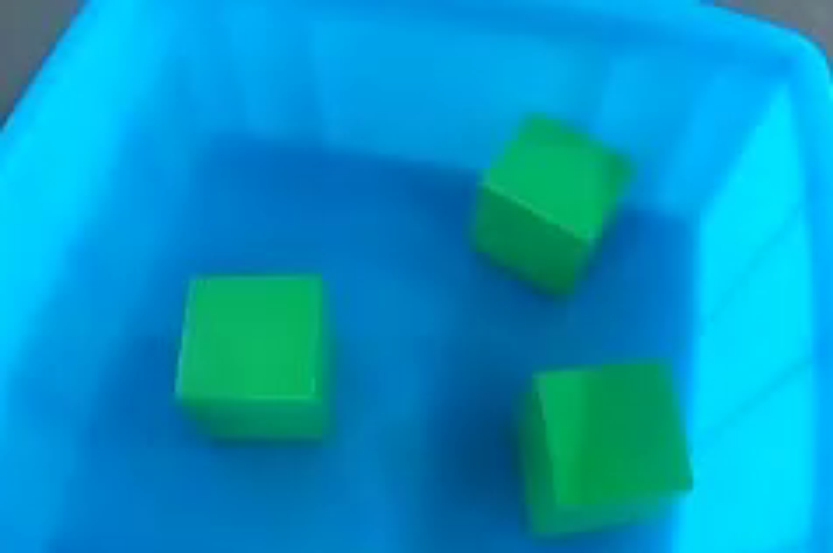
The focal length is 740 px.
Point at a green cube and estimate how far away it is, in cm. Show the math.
Position in the image: (257, 341)
Edges: (180, 358), (327, 358)
Size in the image = 327 - 180 = 147 px
Real size ≈ 3.1 cm
Depth = focal length × real size / size in the image = 740 × 3.1 / 147 = 15.6 cm
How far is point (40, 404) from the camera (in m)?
0.168
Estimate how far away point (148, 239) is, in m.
0.196
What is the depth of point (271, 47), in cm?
17.8
